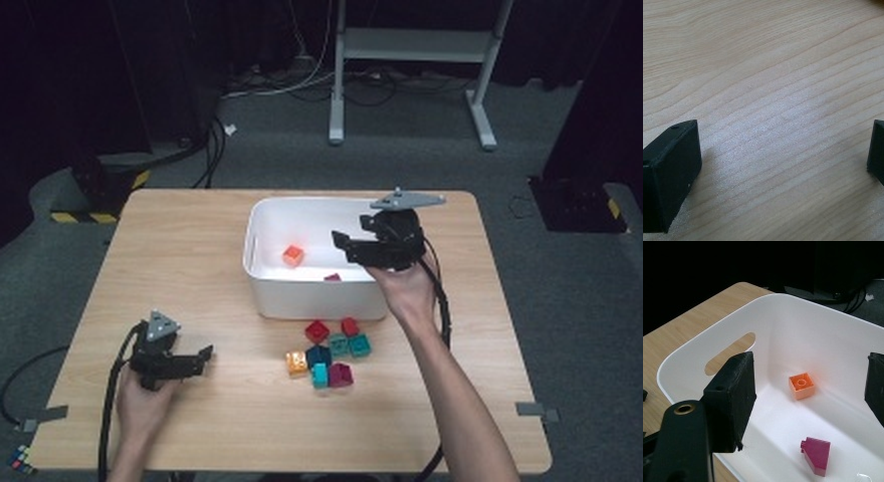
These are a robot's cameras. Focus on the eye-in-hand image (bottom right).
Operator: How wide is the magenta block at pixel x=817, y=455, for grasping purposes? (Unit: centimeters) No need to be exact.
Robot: 3 cm.
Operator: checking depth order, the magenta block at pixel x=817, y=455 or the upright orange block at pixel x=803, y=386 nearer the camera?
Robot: The magenta block.
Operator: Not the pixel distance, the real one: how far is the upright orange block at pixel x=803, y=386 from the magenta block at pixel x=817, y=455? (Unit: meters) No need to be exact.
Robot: 0.11 m.
